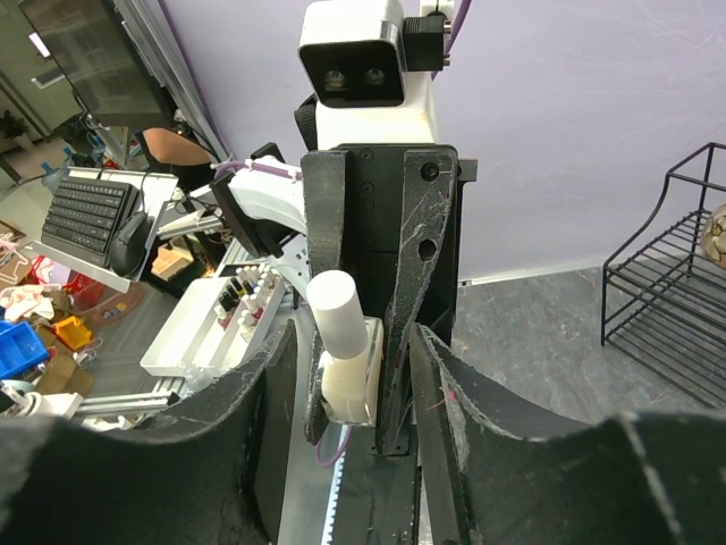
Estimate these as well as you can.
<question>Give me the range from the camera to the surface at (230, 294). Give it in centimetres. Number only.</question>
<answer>101.2</answer>
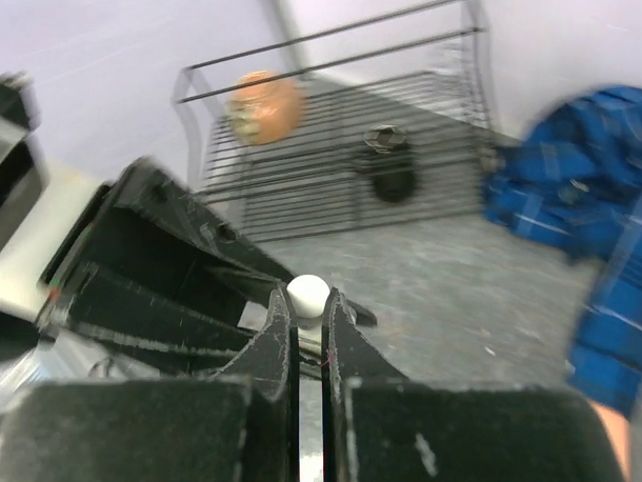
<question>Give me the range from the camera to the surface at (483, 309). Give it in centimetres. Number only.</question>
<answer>57.3</answer>
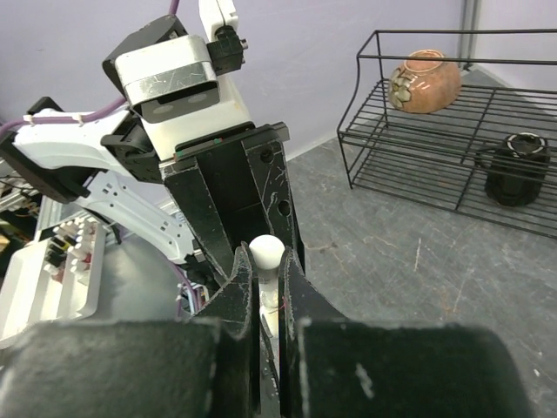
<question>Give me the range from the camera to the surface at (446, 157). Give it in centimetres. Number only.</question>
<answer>71.7</answer>
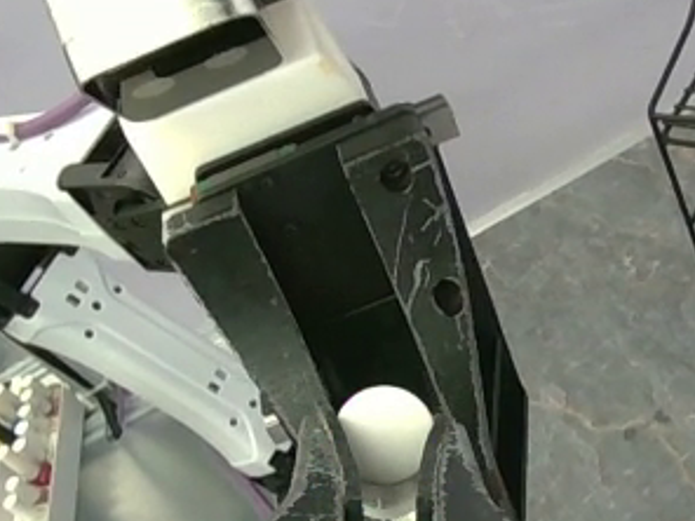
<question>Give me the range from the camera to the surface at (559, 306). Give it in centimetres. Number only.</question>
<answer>78.4</answer>
